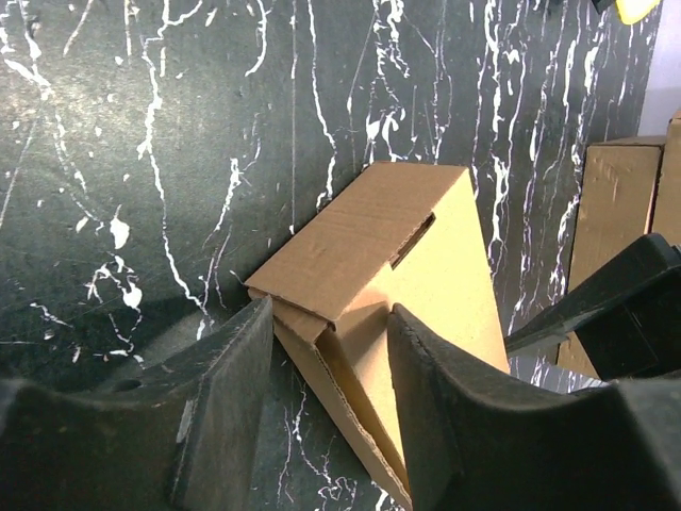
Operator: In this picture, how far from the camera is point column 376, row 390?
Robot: Approximately 155 millimeters
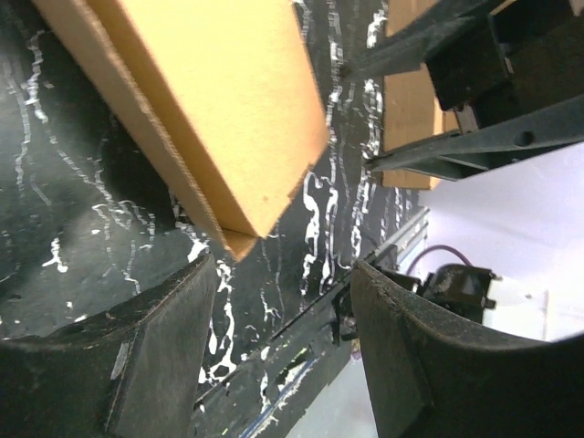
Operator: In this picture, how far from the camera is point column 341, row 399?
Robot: Approximately 481 millimeters
